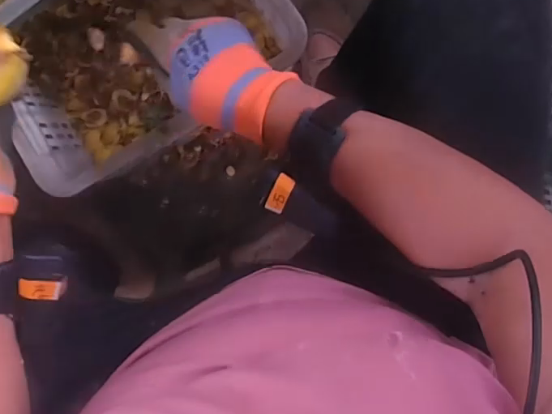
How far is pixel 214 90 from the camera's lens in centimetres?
38.8

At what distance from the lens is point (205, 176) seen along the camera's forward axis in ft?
2.70

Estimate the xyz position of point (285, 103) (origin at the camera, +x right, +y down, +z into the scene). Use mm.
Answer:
(10, -76, 369)

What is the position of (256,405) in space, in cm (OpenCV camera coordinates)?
(-0.5, 9.1, 22.1)

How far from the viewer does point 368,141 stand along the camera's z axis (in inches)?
13.64

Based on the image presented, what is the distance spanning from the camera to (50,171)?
0.54 m

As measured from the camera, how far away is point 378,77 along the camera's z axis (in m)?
0.37

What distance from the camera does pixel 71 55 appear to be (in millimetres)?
655

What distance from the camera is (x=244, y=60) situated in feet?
1.29

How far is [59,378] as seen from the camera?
2.026 feet

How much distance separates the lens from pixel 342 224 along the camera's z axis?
0.37 m
